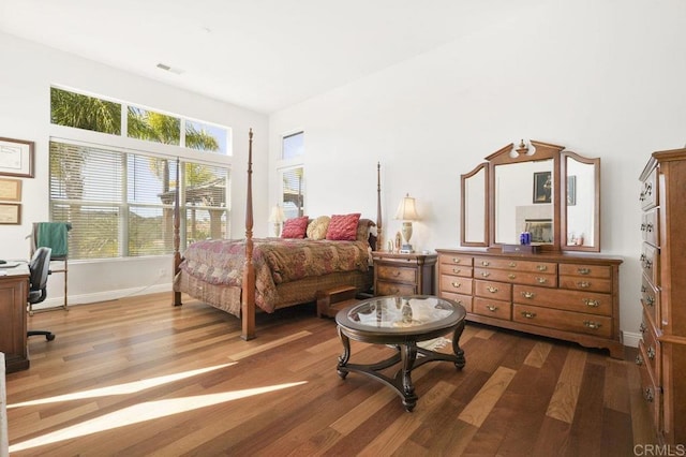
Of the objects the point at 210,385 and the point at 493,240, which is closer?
the point at 210,385

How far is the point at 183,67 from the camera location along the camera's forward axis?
4.19 meters

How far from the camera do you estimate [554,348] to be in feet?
8.29

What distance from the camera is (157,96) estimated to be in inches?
182

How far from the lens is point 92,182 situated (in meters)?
4.14

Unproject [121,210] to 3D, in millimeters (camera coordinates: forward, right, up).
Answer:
(4375, -3083, 246)

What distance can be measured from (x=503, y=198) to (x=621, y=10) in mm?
1780

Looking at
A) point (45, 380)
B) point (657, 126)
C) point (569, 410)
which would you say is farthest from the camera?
point (657, 126)

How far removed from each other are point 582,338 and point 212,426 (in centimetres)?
264

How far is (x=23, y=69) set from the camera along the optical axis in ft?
11.8

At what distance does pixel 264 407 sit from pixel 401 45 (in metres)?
3.91

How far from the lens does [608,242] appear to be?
269 cm

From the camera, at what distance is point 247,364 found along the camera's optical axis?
2.26m

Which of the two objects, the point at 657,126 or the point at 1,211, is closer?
the point at 657,126

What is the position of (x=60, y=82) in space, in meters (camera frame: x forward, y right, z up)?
(3.84, -3.45, 1.79)

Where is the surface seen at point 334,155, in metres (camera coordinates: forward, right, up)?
(4.92, -0.13, 1.15)

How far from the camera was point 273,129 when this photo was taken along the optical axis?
19.6 feet

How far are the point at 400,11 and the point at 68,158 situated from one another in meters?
4.30

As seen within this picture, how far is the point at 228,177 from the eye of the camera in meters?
5.52

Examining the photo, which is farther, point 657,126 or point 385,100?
point 385,100

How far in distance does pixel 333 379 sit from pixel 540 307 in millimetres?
1838

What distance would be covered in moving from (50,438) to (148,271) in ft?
11.4

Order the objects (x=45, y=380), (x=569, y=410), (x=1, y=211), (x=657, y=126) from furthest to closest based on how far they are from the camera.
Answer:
(x=1, y=211) > (x=657, y=126) > (x=45, y=380) > (x=569, y=410)
